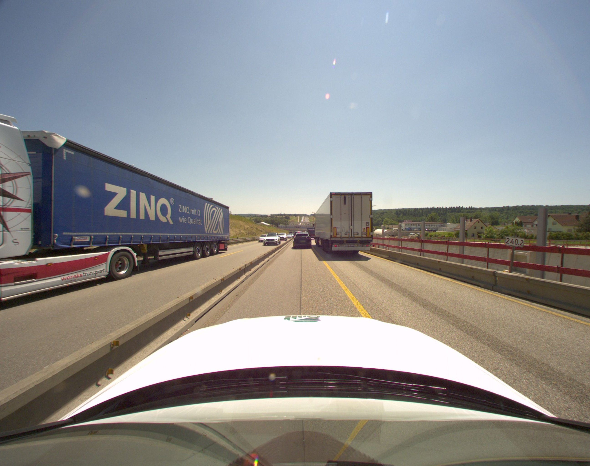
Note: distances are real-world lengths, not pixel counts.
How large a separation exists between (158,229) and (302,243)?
13.0 m

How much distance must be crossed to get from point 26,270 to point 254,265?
5.99 metres

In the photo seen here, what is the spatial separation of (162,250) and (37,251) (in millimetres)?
5666

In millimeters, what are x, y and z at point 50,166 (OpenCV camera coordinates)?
(-6158, -1593, 5462)

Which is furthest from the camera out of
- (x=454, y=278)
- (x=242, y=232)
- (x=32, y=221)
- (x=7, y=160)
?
(x=242, y=232)

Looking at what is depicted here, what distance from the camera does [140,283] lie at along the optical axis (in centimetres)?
701

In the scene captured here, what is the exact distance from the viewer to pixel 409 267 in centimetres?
957

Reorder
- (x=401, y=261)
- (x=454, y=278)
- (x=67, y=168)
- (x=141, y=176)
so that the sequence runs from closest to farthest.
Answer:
(x=67, y=168) → (x=454, y=278) → (x=141, y=176) → (x=401, y=261)

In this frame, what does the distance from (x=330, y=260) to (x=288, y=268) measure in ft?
12.0

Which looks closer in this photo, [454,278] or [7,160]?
[7,160]

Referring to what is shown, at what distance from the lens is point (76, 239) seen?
6.05 meters

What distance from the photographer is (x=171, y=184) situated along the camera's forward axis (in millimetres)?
10550

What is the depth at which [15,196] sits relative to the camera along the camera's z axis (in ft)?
15.5

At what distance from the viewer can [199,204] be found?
44.2 ft

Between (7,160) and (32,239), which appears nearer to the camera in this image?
(7,160)

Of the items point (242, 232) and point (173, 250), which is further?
point (242, 232)

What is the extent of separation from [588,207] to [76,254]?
97.4 meters

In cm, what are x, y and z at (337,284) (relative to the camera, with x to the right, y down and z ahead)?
(113, 151, 643)

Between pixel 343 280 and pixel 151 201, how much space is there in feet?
27.1

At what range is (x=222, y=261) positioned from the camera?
12031mm

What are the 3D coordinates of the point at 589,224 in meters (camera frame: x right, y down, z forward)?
(75.49, -1.90, 57.38)

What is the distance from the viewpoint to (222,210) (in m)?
17.6

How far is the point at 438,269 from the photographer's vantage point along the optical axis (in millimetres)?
8128
